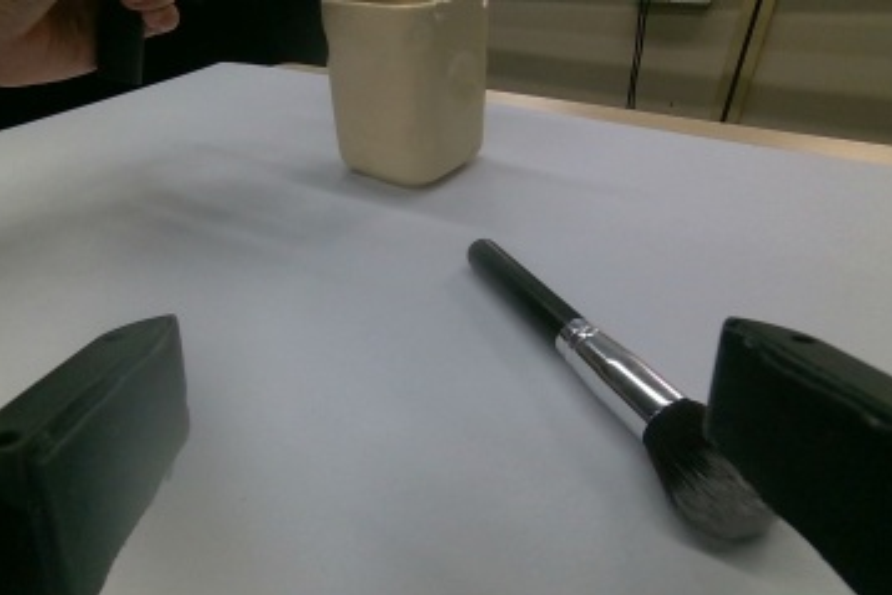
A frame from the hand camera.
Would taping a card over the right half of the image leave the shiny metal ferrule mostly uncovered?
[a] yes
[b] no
b
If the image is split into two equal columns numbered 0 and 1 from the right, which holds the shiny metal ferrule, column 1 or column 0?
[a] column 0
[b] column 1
a
